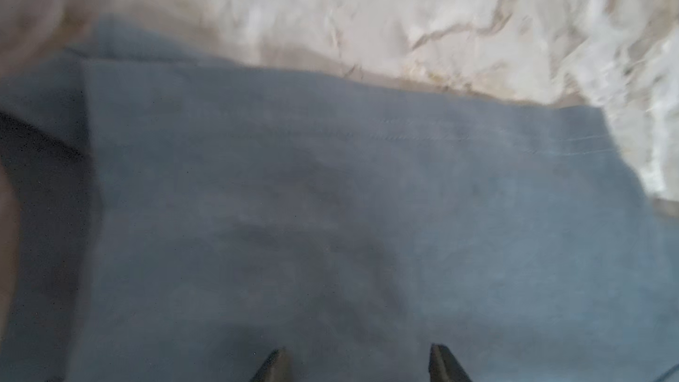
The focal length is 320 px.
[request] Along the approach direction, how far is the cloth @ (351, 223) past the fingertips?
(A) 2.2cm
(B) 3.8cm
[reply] (B)
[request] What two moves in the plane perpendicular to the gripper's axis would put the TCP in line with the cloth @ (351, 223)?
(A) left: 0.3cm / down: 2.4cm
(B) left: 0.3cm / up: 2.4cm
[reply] (B)
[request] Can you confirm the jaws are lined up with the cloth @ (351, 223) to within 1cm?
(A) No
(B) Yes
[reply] (A)
